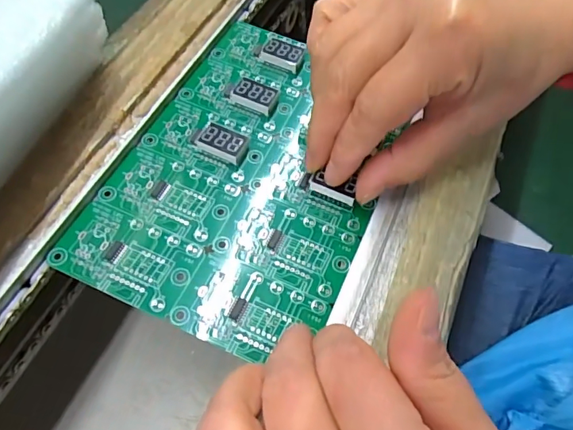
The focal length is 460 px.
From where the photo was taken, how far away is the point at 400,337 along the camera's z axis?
0.14 m

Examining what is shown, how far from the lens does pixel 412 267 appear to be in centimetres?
20.1

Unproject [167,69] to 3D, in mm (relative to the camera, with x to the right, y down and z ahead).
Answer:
(-67, -82, 260)

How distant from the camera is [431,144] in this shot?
19.7 centimetres

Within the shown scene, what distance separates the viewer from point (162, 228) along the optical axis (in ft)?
0.71

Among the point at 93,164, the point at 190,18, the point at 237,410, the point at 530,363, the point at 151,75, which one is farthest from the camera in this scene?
the point at 530,363

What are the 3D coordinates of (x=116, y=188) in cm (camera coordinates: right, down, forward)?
(-8.3, -1.3, 22.7)

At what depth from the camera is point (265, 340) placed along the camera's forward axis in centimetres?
19.4

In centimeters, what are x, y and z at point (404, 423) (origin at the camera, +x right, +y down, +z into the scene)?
(3.1, 5.4, 12.0)

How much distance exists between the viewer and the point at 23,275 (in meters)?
0.20

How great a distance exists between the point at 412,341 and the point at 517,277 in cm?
29.0

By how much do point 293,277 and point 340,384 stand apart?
0.08 m

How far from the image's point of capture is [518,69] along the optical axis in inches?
7.06

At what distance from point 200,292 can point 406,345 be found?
0.10 m

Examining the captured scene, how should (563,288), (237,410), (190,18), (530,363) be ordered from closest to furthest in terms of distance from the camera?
(237,410) → (190,18) → (530,363) → (563,288)

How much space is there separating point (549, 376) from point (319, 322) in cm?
21.2

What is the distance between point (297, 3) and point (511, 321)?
0.31 m

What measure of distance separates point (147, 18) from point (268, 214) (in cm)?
14.5

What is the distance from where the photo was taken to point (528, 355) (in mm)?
333

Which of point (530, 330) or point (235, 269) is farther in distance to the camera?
point (530, 330)

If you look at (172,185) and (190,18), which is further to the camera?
(190,18)

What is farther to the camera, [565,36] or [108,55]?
[108,55]

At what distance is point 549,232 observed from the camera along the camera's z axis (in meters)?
1.09
